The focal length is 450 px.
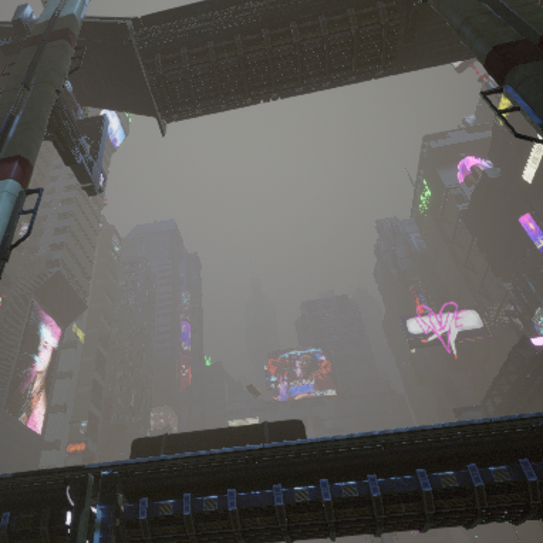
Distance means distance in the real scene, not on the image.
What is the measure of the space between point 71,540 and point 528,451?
13166mm

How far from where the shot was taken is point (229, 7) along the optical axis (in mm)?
20288

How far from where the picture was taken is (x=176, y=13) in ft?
65.8

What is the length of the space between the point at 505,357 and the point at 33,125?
85.6 m

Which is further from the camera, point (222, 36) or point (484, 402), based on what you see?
point (484, 402)

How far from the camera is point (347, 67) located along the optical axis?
21.7 m

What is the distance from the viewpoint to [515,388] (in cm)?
4808

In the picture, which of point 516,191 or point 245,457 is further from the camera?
point 516,191

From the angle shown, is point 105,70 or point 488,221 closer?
point 105,70

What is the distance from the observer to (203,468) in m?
15.2

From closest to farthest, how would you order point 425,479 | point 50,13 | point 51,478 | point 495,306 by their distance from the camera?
point 425,479, point 51,478, point 50,13, point 495,306

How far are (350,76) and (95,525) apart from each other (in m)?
21.2

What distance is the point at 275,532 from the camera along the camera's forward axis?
13892mm

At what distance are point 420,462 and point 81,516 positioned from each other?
1005cm

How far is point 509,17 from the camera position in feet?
44.7

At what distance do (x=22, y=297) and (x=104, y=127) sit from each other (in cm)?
3871

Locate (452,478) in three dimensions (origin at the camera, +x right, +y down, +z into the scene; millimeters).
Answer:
(4767, 5530, 13722)

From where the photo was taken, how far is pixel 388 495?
14.1m

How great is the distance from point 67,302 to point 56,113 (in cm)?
4764

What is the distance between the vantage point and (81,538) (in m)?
13.4

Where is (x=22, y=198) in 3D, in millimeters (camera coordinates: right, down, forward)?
(-7148, -2113, 11982)

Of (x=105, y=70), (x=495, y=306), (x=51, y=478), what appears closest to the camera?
(x=51, y=478)

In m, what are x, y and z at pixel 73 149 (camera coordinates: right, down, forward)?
(-8.88, -5.46, 18.84)
